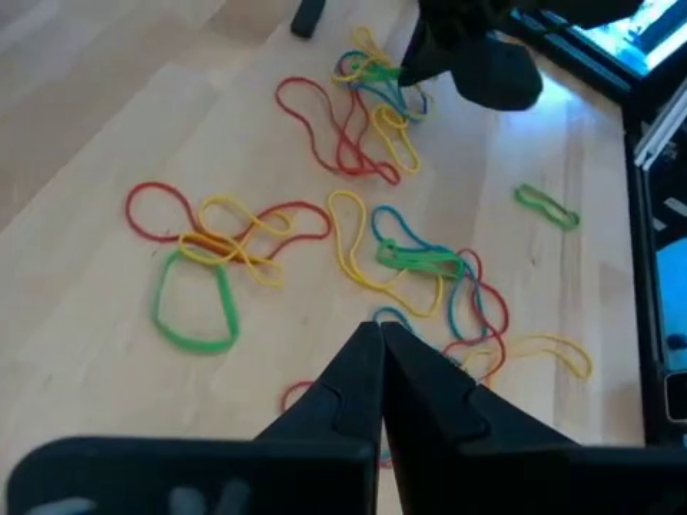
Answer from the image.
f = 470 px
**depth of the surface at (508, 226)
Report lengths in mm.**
Maybe 425mm.

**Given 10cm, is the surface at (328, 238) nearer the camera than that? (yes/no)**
No.

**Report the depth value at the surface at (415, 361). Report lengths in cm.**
It's about 8.3cm away.

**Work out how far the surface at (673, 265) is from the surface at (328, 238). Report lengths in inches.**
Somewhere around 92.9in.

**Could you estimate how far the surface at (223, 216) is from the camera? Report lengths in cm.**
Roughly 30.6cm.

